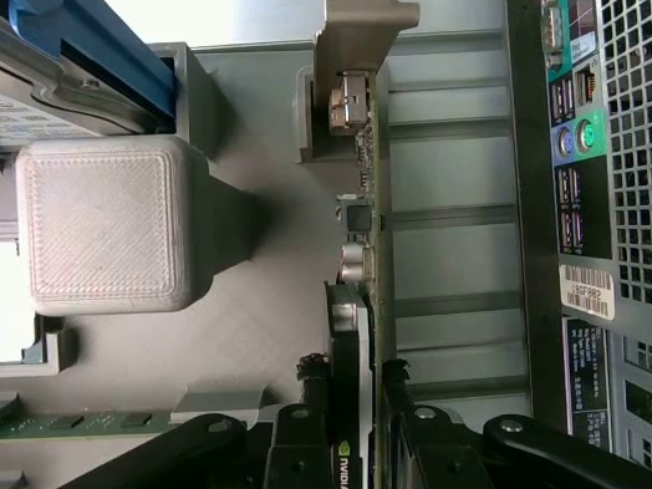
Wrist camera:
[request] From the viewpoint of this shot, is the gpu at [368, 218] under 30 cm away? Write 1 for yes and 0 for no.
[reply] 1
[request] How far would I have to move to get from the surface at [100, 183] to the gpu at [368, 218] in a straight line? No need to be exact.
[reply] Roughly 9 cm.
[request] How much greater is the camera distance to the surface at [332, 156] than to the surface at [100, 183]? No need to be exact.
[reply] Roughly 13 cm.
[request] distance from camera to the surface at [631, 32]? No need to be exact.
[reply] Roughly 15 cm.
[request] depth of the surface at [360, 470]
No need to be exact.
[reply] Roughly 14 cm.
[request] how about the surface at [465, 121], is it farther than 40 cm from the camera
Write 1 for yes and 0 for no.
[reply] 0
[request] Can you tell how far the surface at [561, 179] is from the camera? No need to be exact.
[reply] Roughly 20 cm.
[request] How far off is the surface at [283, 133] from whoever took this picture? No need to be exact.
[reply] Roughly 22 cm.
